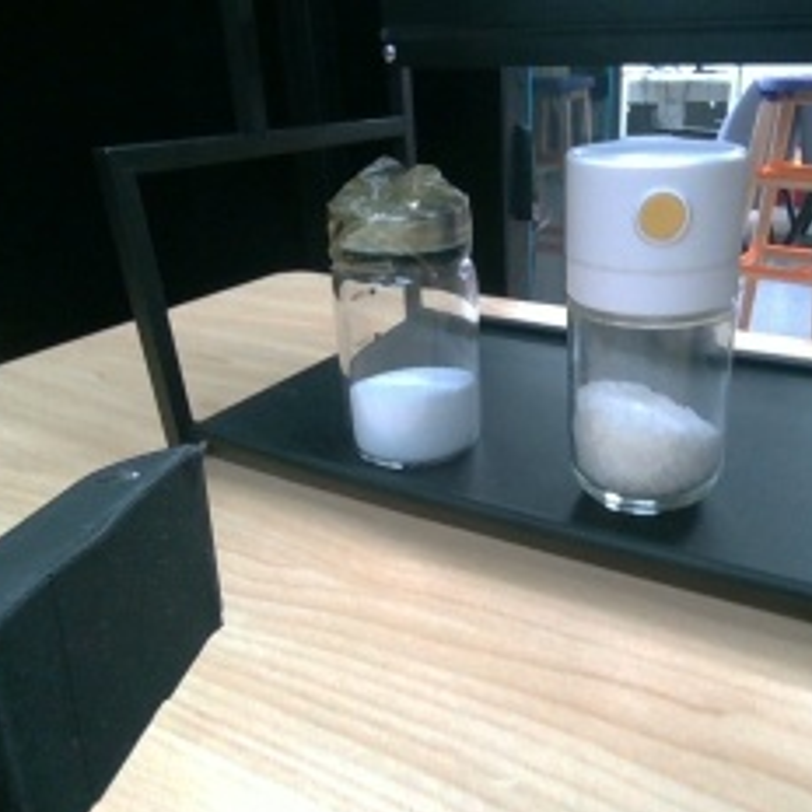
> Would the crumpled brownish cover go between two walls 10 cm apart?
yep
> In the actual world, the white lid @ (656, 260) is how far from the crumpled brownish cover @ (400, 215), in cm?
10.0 cm
> Report the depth value at the white lid. In cm, please.
23.5 cm
